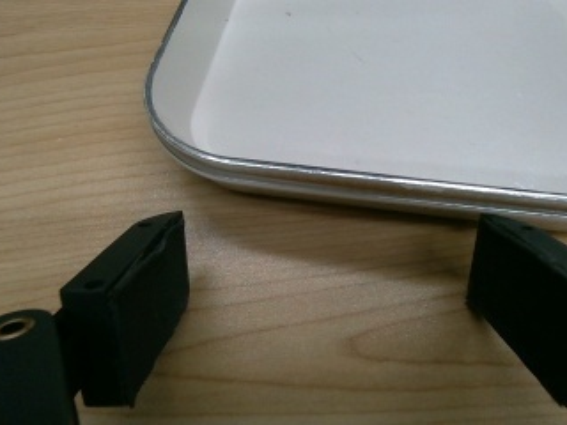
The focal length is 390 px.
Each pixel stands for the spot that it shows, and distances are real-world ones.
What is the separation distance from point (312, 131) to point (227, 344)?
69 millimetres

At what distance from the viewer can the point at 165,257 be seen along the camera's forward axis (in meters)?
0.079

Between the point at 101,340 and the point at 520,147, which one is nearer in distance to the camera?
the point at 101,340

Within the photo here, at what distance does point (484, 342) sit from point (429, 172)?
0.163 ft

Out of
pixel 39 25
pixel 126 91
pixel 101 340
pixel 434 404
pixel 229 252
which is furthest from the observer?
pixel 39 25

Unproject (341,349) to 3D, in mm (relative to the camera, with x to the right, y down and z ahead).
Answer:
(15, 35, 97)

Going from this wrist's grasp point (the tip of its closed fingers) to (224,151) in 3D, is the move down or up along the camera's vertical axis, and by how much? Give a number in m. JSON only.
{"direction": "up", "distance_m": 0.027}

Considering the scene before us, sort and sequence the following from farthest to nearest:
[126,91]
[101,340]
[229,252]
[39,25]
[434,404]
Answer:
[39,25]
[126,91]
[229,252]
[434,404]
[101,340]

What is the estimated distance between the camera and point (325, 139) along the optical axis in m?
0.122

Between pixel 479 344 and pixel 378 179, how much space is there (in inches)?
1.95

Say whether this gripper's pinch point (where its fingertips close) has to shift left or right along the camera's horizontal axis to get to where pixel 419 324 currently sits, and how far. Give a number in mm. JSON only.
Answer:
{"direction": "right", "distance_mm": 23}

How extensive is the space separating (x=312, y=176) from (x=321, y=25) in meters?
0.081

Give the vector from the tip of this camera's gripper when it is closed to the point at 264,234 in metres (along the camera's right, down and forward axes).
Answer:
(-0.018, -0.001, 0.000)

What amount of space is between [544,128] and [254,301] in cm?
10.7

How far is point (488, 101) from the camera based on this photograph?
12.7cm

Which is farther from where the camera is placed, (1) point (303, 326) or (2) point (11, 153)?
(2) point (11, 153)

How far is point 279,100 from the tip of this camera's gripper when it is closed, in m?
0.051

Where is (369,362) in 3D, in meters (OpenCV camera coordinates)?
(0.021, 0.037, 0.095)

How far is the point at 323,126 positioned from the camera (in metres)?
0.124

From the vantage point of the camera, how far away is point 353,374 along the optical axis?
0.308ft

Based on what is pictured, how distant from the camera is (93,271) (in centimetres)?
6.7

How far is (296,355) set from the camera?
97mm

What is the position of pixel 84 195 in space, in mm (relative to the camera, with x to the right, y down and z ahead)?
(-62, -5, 122)

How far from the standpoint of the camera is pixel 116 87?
0.473ft

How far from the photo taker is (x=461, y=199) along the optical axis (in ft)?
0.306

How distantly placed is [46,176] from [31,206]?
11mm

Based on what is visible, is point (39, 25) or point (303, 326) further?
point (39, 25)
